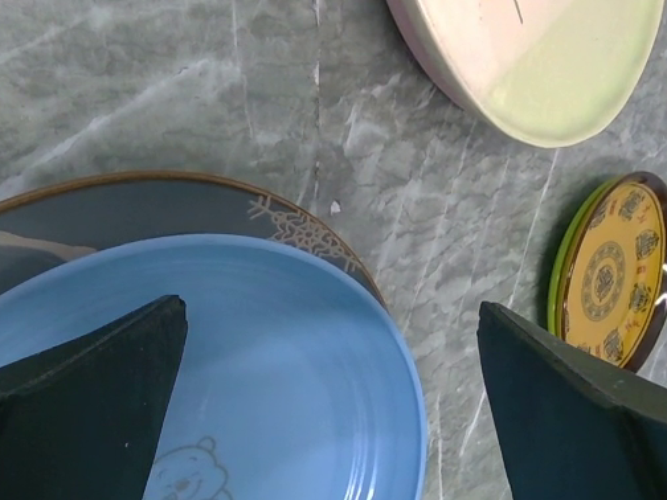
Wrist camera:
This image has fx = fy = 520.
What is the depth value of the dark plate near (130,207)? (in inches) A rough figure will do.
6 in
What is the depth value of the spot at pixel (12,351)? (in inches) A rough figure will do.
6 in
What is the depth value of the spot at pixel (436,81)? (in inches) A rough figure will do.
9 in
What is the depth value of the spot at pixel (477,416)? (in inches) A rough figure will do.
12 in
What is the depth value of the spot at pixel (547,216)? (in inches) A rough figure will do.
12 in
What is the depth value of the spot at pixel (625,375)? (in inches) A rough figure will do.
4 in
